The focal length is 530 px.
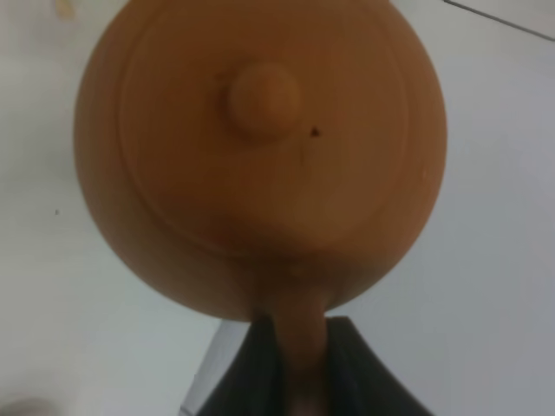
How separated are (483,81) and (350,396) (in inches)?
14.80

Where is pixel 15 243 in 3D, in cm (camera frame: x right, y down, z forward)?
(-10.3, 1.4, 20.9)

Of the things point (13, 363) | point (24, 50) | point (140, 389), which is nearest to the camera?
point (24, 50)

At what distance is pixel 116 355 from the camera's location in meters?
0.316

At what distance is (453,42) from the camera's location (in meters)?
0.406

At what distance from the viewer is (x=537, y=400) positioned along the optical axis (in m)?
0.437

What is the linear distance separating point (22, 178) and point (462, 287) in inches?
13.65

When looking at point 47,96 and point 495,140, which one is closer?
point 47,96

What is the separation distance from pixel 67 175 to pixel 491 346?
36.5 cm

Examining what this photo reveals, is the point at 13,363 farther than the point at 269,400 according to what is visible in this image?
Yes

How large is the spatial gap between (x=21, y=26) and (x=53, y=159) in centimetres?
5.3

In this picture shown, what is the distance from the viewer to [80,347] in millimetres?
280

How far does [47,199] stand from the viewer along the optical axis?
0.694ft

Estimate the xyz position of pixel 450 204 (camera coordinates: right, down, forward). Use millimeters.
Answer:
(136, -3, 422)

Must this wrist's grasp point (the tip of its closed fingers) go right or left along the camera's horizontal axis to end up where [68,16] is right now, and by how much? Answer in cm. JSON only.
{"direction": "left", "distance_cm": 7.4}

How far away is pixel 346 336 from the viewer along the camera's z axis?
0.339 ft

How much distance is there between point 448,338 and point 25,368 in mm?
323

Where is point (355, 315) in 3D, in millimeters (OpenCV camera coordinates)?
(63, 88, 439)

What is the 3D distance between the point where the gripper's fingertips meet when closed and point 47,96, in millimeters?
129

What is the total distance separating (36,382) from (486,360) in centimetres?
34.2

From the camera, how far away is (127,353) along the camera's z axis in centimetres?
32.4

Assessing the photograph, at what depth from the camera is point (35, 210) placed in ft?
0.685

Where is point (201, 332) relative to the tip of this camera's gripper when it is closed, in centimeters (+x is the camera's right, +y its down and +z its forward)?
(-6.2, 6.5, 28.7)

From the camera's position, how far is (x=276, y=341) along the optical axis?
104 millimetres

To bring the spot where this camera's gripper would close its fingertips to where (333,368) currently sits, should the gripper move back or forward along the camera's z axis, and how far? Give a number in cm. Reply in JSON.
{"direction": "back", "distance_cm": 2.3}

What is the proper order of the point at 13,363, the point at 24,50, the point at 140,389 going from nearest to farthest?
1. the point at 24,50
2. the point at 13,363
3. the point at 140,389

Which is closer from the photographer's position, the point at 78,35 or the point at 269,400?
the point at 269,400
